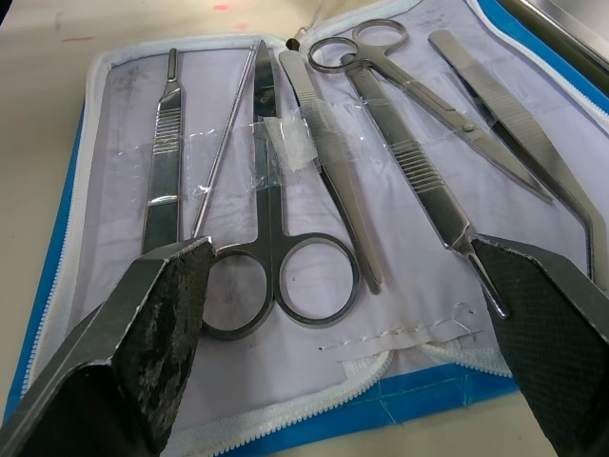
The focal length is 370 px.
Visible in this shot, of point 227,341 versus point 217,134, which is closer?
point 227,341

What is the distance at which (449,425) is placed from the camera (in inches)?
3.15

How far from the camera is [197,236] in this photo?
0.11 m

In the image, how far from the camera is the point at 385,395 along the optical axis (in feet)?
0.27

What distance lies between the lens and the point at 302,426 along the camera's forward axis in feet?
0.27

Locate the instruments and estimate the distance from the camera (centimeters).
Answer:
[340, 174], 11.7 centimeters

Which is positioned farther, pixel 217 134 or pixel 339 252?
pixel 217 134

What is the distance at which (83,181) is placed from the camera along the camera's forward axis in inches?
4.72

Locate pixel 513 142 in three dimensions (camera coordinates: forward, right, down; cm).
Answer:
(12.0, 6.7, -2.7)

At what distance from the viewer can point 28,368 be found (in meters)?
0.09

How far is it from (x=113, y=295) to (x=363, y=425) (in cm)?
5.9

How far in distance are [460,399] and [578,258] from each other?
0.159 ft

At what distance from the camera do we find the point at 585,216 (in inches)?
3.98

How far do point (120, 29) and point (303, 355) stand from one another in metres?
0.20

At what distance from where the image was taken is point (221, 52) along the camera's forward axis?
16.2 cm

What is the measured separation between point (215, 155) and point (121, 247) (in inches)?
1.66

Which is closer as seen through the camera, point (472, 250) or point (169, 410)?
point (169, 410)

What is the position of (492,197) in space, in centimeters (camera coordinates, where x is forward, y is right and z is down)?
(10.9, 5.5, -0.8)
